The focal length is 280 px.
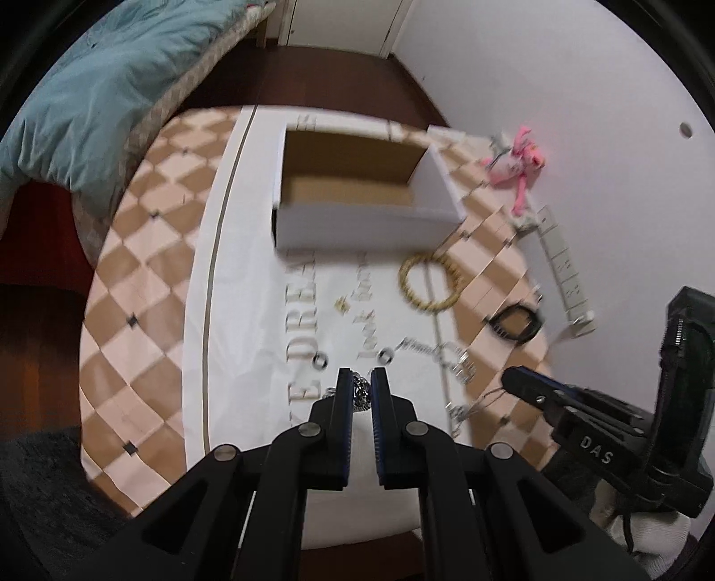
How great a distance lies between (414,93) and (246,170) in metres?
1.740

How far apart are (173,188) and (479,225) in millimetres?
412

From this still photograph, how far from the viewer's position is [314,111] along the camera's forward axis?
36.7cm

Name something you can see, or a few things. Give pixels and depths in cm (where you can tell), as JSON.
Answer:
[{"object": "chain", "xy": [360, 393]}, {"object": "white cloth", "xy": [250, 313], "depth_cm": 23.2}]

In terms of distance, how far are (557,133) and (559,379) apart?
82.6 centimetres

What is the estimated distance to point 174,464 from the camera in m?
0.164

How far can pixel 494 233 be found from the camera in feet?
1.183

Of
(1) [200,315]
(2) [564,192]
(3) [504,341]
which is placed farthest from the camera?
(2) [564,192]

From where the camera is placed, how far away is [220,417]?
0.193 metres

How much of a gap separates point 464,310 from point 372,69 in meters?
2.047

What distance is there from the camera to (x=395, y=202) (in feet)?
1.067

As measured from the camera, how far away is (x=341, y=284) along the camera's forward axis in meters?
0.266

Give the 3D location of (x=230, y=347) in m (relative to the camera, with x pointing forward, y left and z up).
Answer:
(0.217, 0.110, -0.037)

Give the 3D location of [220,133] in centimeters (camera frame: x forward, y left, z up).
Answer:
(30.2, 19.8, 24.6)

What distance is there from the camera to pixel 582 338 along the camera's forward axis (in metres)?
0.630

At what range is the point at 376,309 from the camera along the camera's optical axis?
26.6cm

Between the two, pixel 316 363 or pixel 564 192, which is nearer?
pixel 316 363

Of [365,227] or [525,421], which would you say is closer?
[365,227]
